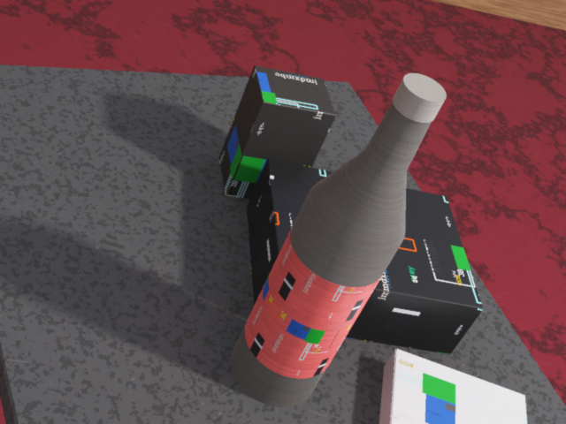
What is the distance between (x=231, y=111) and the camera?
101.6 centimetres

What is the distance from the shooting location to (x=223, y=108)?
101.5 centimetres

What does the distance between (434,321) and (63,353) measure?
12.93 inches

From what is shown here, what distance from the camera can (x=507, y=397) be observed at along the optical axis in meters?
0.792

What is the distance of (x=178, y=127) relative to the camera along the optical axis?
96.1cm

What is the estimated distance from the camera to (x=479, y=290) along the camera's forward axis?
36.70 inches

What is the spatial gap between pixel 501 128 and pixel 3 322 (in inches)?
106.29

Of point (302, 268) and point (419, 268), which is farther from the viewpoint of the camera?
point (419, 268)

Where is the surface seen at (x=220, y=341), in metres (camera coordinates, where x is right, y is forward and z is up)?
(-0.053, 0.763, -0.110)

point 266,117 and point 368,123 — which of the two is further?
point 368,123

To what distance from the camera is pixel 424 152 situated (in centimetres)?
289.6

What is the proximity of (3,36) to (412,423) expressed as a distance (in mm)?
2175

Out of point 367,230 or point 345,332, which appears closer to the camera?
point 367,230

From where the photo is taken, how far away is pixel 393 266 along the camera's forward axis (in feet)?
2.637

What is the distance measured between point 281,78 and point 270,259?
0.191 metres

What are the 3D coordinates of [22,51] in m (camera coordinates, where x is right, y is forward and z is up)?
(-0.746, 2.565, 0.460)

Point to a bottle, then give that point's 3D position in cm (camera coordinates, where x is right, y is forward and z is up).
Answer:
(333, 256), at (3.5, 62.3, -3.1)

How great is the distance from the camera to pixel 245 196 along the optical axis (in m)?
0.909
